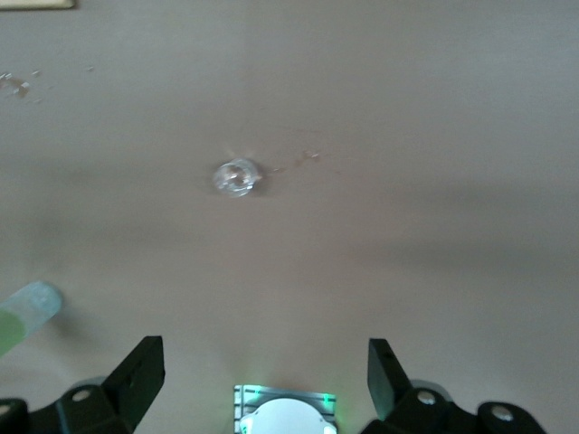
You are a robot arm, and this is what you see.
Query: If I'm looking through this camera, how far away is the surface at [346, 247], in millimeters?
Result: Estimated at 558 millimeters.
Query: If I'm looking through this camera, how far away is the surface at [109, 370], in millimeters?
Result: Estimated at 687 millimeters.
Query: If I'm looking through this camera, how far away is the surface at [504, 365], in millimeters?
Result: Estimated at 608 millimeters.
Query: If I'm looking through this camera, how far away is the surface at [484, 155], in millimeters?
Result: Estimated at 494 millimeters.
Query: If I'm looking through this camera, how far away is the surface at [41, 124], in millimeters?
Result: Estimated at 533 millimeters.
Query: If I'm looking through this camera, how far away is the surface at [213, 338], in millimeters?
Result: Estimated at 641 millimeters.
